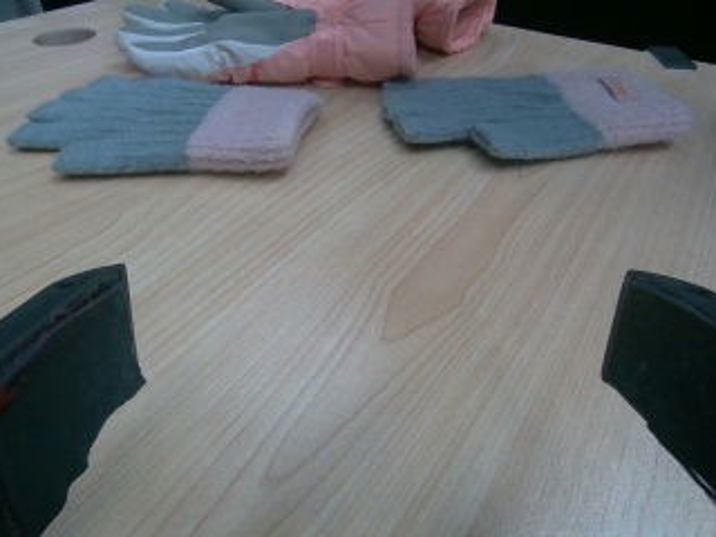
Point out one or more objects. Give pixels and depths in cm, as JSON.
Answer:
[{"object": "grey palm", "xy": [285, 36], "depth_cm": 30.6}, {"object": "pink cuff", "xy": [251, 128], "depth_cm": 23.8}]

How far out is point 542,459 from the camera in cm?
13.4

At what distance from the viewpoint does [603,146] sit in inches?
10.37

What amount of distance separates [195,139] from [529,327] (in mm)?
173

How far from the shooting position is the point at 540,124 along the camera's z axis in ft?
0.884

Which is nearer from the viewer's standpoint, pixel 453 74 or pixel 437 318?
pixel 437 318

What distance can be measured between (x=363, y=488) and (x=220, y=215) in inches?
5.23

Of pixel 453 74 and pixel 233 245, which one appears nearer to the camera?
pixel 233 245

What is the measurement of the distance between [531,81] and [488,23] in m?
0.129

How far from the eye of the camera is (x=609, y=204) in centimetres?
23.1

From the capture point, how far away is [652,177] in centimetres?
25.1

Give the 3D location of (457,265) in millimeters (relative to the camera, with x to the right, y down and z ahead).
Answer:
(39, -1, 193)

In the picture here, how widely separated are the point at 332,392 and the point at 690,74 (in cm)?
36.9

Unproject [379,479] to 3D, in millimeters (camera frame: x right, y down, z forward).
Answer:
(5, 55, 127)

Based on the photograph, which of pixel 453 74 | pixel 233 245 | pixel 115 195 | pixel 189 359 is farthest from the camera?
pixel 453 74

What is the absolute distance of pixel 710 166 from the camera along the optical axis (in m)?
0.261

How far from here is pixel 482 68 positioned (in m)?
0.358

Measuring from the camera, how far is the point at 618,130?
0.866ft
